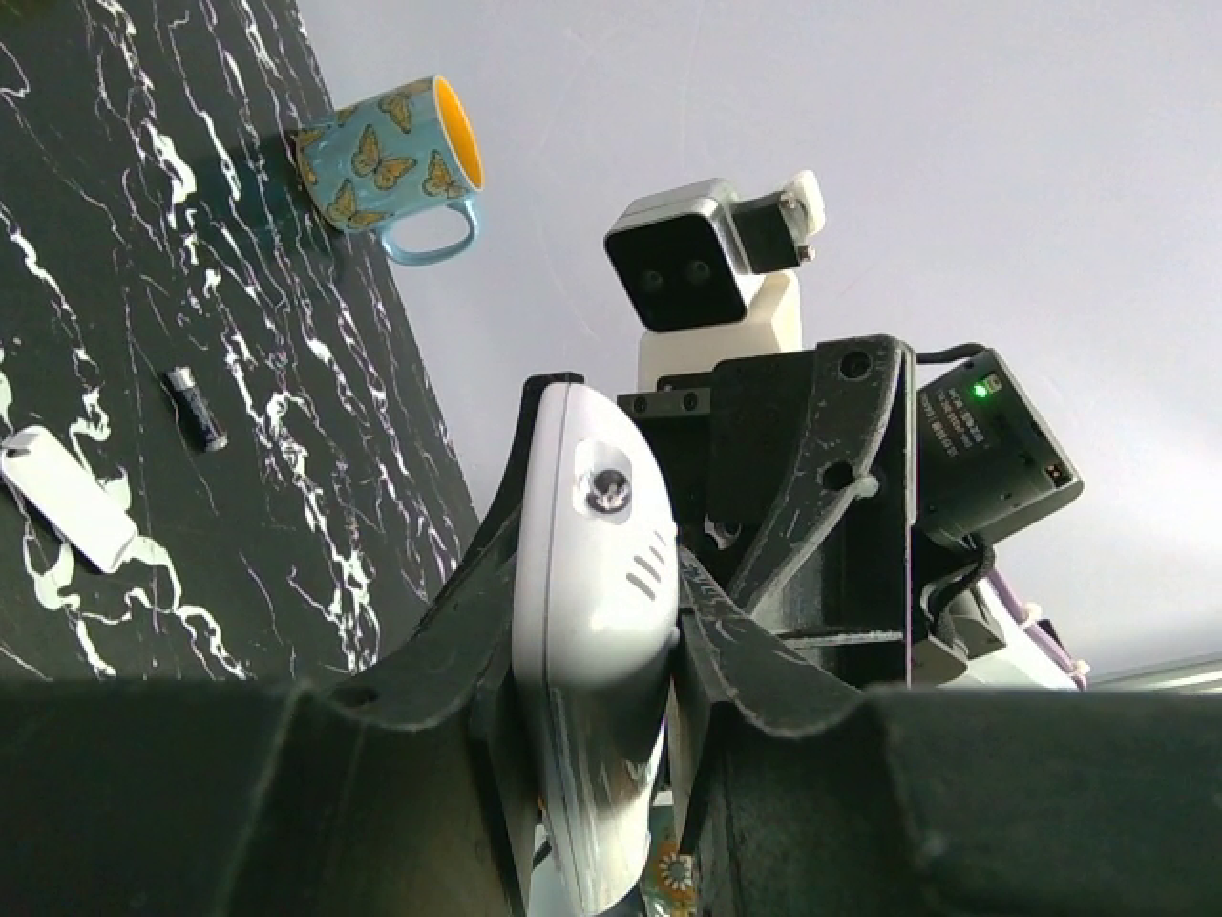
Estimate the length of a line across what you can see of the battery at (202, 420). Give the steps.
Physical span ≈ 4.3 cm
Edge pixels: (175, 370), (219, 450)
Span in pixels = √((219 - 175)² + (450 - 370)²) = 91 px
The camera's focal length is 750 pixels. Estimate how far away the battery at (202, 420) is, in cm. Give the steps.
Distance from the camera = focal length · physical span / span in pixels = 750 · 4.3 / 91 = 35.4 cm
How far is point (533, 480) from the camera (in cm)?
9.3
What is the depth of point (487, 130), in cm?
68.6
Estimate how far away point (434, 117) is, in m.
0.51
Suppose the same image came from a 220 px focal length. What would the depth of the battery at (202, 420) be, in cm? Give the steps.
Distance from the camera = focal length · physical span / span in pixels = 220 · 4.3 / 91 = 10.4 cm
